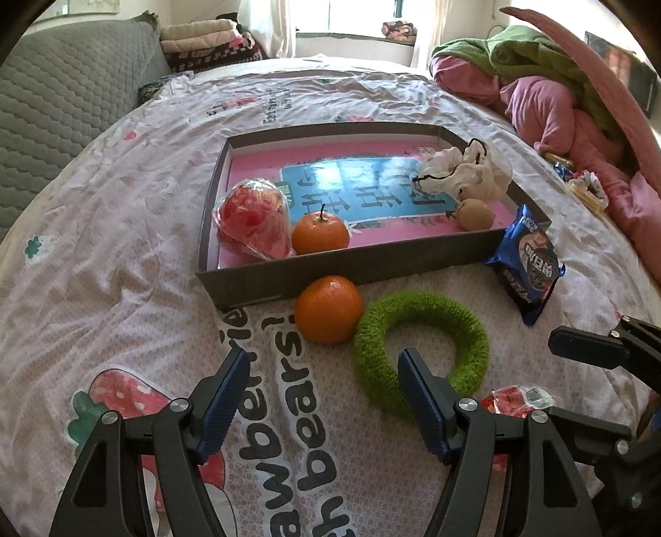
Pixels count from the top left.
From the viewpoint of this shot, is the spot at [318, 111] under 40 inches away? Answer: Yes.
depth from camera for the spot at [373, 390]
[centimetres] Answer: Roughly 11.5 centimetres.
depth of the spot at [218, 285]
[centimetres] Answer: Roughly 14.9 centimetres.
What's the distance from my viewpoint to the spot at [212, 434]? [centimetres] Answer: Roughly 6.7 centimetres.
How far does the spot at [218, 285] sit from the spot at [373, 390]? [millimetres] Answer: Roughly 107 millimetres.
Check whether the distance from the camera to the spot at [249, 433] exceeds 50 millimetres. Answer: Yes.
